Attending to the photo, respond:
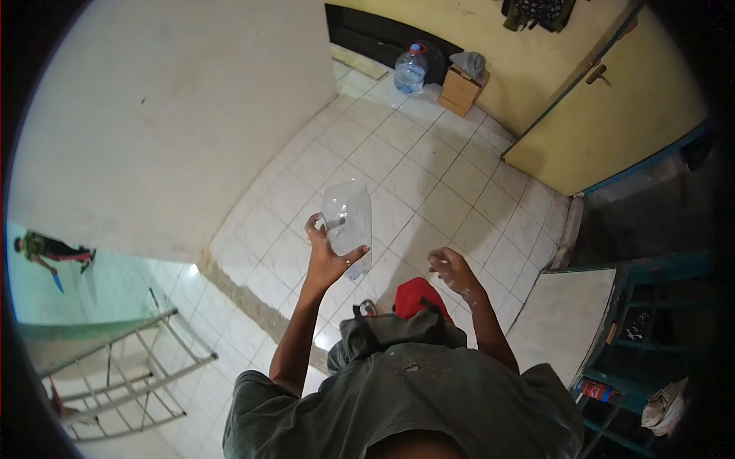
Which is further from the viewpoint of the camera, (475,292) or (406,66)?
(406,66)

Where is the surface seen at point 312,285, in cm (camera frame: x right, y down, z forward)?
(-9.5, 8.5, 38.6)

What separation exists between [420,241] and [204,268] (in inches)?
63.88

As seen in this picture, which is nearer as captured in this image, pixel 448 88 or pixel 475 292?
pixel 475 292

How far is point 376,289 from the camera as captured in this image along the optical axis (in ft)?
4.808

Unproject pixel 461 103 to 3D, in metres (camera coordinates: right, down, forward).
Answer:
(0.703, -1.000, 1.482)

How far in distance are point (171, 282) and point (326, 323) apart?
141.5 centimetres

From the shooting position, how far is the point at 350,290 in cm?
146.3

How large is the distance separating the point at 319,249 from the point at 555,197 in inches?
83.30

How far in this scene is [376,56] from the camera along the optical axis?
68.69 inches

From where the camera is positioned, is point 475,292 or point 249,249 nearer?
point 475,292

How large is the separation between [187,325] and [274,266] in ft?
3.229

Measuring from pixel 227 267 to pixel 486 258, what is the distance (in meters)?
1.842

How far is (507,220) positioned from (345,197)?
61.81 inches

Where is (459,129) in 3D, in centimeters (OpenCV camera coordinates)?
(72.2, -84.2, 165.7)

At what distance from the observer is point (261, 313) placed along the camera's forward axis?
1.408m

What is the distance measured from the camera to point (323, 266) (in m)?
0.391

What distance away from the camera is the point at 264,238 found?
148.7 centimetres

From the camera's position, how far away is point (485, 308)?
15.57 inches

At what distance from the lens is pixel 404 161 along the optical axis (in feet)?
5.243

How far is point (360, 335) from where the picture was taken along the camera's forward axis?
0.477 meters
